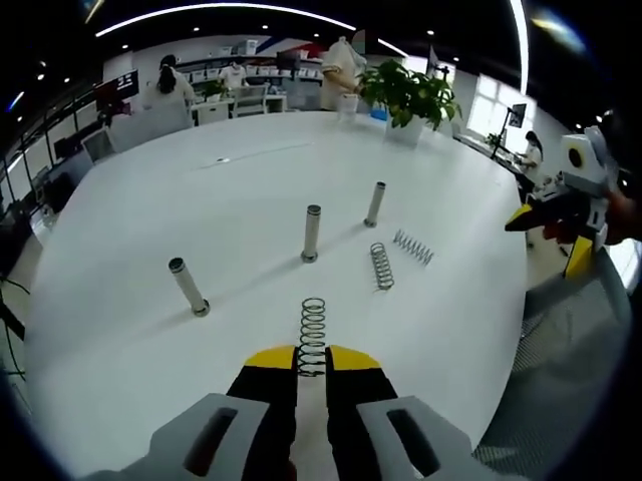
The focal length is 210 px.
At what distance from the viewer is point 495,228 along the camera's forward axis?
1.024 feet

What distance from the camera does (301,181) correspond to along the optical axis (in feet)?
1.107

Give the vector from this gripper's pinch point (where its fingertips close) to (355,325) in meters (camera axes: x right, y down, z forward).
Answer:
(0.029, 0.004, 0.049)

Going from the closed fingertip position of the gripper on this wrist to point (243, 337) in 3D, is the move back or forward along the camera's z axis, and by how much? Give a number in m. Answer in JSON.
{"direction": "forward", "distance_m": 0.033}

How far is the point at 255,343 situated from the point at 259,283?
0.190 feet

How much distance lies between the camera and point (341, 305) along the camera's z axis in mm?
178

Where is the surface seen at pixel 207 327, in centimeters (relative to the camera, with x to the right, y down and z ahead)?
(-8.8, 6.3, 14.9)

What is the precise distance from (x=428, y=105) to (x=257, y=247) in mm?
740

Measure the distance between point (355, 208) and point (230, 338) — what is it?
0.228 metres

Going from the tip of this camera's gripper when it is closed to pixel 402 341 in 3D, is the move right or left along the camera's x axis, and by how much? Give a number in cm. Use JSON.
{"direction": "right", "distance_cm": 6.9}

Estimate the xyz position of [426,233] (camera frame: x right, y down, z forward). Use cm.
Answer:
(15.5, -2.2, 26.6)

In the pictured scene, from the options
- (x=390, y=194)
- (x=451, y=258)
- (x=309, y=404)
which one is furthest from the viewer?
(x=390, y=194)

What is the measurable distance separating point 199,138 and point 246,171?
39.8 centimetres

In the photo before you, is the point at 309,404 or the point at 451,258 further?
the point at 451,258

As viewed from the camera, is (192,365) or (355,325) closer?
(192,365)

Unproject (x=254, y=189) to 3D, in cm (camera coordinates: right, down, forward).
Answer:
(-9.4, -9.2, 30.8)

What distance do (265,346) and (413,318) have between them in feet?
0.428

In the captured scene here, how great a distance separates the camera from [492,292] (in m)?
0.197

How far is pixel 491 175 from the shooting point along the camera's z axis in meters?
0.664

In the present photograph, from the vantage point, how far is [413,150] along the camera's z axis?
622 mm

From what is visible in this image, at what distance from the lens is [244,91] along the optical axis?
2138 millimetres

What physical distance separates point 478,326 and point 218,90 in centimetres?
375.2

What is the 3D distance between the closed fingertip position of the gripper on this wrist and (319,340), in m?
0.039

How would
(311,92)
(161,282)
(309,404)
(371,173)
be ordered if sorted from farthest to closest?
1. (311,92)
2. (371,173)
3. (161,282)
4. (309,404)

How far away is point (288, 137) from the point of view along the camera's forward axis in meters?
0.547

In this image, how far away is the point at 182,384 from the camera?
11.0 cm

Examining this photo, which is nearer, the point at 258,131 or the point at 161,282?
the point at 161,282
